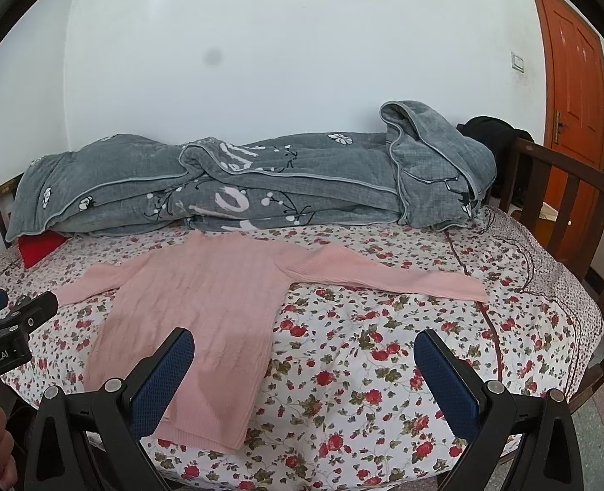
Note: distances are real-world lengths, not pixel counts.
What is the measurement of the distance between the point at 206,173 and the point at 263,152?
0.626ft

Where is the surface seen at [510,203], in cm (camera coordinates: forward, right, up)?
(63.0, 67.6, 14.7)

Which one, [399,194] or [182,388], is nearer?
[182,388]

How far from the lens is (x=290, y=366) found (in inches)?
11.96

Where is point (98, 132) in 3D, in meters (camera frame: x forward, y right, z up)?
(0.838, -0.945, 0.542)

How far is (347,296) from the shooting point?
0.413 m

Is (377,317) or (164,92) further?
(164,92)

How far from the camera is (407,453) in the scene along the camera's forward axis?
8.31 inches

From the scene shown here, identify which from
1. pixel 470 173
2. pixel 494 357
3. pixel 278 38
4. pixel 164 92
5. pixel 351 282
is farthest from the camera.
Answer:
pixel 164 92

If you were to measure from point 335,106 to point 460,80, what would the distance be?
56.4 centimetres

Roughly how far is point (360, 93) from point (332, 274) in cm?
73.0

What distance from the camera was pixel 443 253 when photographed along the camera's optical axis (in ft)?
1.804

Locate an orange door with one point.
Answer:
(575, 80)

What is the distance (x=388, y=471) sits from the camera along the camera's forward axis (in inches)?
7.78

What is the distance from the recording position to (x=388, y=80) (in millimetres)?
795

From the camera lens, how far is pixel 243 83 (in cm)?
80.5

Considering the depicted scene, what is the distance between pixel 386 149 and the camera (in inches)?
27.31

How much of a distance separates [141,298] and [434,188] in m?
0.716
